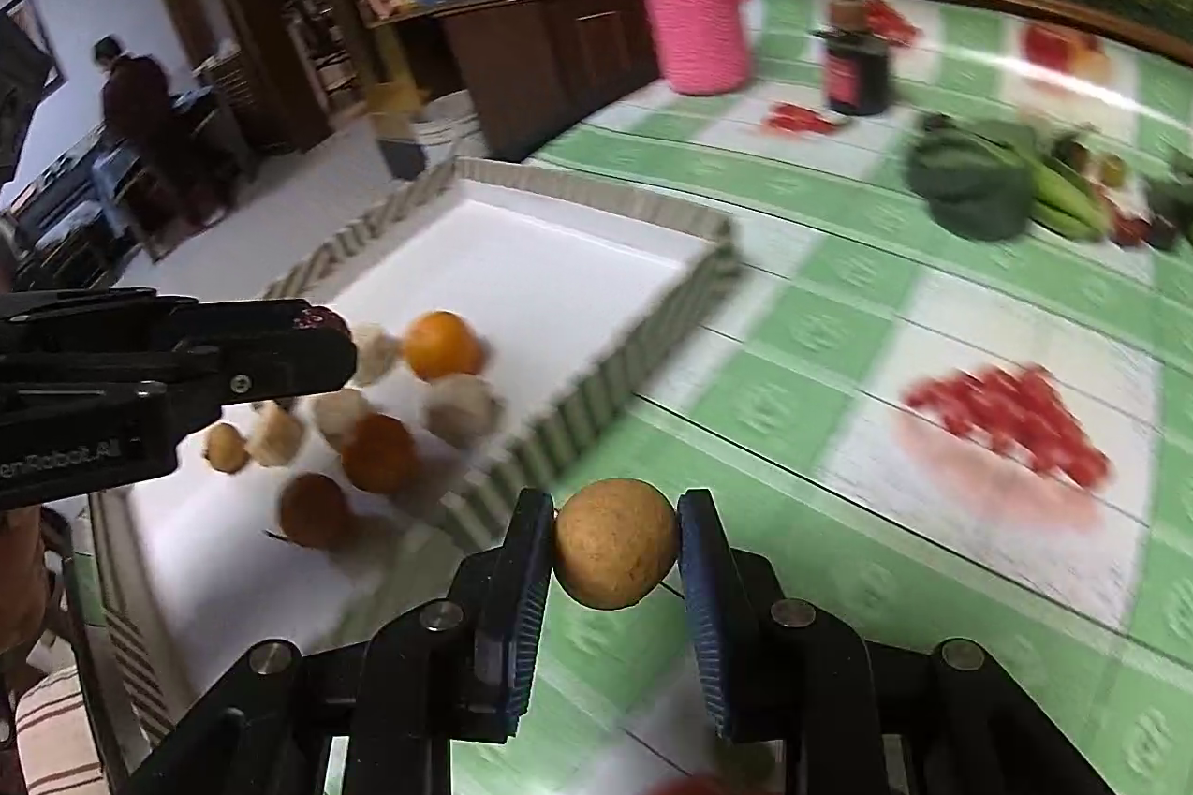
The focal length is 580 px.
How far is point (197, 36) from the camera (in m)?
3.100
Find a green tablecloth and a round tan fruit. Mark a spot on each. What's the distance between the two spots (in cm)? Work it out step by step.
Green tablecloth: at (831, 370), depth ≈ 22.7 cm
Round tan fruit: at (615, 543), depth ≈ 10.7 cm
Difference across the image ≈ 9.5 cm
Depth difference = 22.7 - 10.7 = 12.0 cm
Distance = √(difference across the image² + depth difference²) = √(9.5² + 12.0²) = 15.3 cm
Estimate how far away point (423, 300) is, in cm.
31.8
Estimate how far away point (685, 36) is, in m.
0.416
